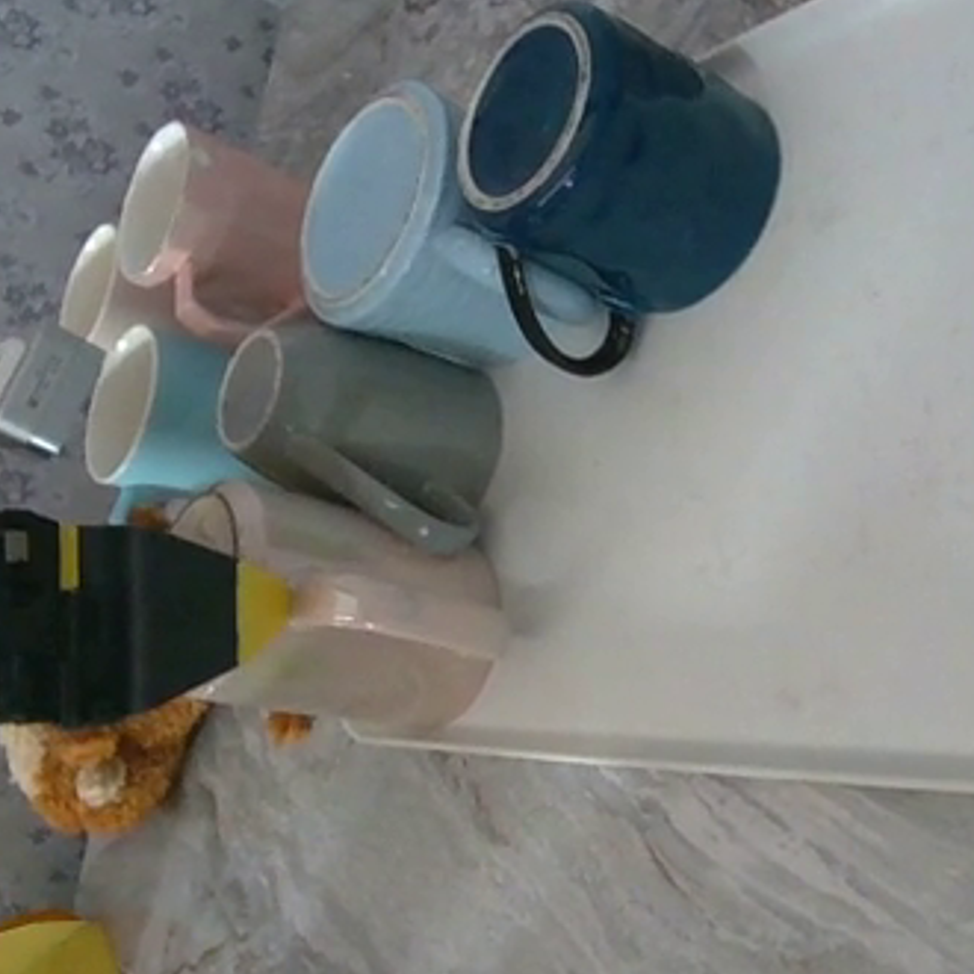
Q1. To get to the blue mug at [618, 169], must the white tray at [860, 532] move right or left in the picture?
A1. left

Q2. With respect to the image's vertical axis, is the white tray at [860, 532] displaced down or up from the blue mug at [618, 169]?
A2. down

